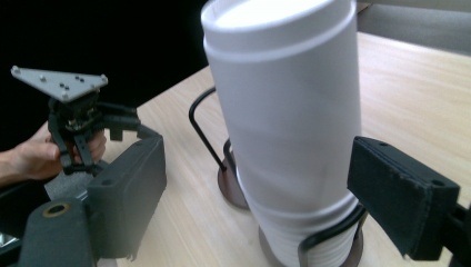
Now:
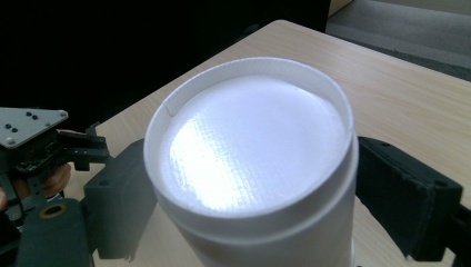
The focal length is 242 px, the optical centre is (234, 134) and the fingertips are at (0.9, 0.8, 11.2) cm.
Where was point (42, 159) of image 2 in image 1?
[86, 121]
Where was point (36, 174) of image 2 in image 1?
[81, 133]
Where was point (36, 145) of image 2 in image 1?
[82, 104]
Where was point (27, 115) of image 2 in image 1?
[76, 78]
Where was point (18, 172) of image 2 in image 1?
[67, 131]
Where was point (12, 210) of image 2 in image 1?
[64, 158]
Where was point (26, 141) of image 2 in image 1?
[76, 98]
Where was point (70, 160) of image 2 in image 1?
[107, 127]
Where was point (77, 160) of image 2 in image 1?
[113, 128]
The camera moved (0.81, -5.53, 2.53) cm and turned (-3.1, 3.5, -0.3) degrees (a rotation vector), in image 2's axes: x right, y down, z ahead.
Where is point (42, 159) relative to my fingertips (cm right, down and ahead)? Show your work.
In image 1: (86, 121)
Lens distortion: small
Without the rotation = (86, 121) rotated by (3.1, -3.5, 0.3) degrees = (64, 106)
Parallax in y = 106 − 159 = -53 px
Pixels from centre = 106 − 134 = -28 px
Depth = (focal length × move down − pixels from centre × move ahead) ÷ parallax = (242 × (-5.53) − (-28) × 2.53) ÷ (-53) = (-1338.26 − (-70.84)) ÷ (-53) = -1267.42 ÷ (-53) = 23.9 cm
Right of the camera ≈ -19.1 cm
Down from the camera ≈ 2.6 cm
From the fingertips = (right, down, depth) − fingertips = (-19.1, 2.6, 23.9) − (0.9, 0.8, 11.2) = (-20.0, 1.8, 12.7) cm
Between the fingers? no
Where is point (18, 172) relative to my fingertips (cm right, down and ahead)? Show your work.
In image 1: (67, 131)
Lens distortion: small
Without the rotation = (67, 131) rotated by (3.1, -3.5, 0.3) degrees = (44, 116)
Parallax in y = 116 − 172 = -56 px
Pixels from centre = 116 − 134 = -18 px
Depth = (focal length × move down − pixels from centre × move ahead) ÷ parallax = (242 × (-5.53) − (-18) × 2.53) ÷ (-56) = (-1338.26 − (-45.54)) ÷ (-56) = -1292.72 ÷ (-56) = 23.1 cm
Right of the camera ≈ -20.9 cm
Down from the camera ≈ 3.7 cm
From the fingertips = (right, down, depth) − fingertips = (-20.9, 3.7, 23.1) − (0.9, 0.8, 11.2) = (-21.8, 2.9, 11.9) cm
Between the fingers? no
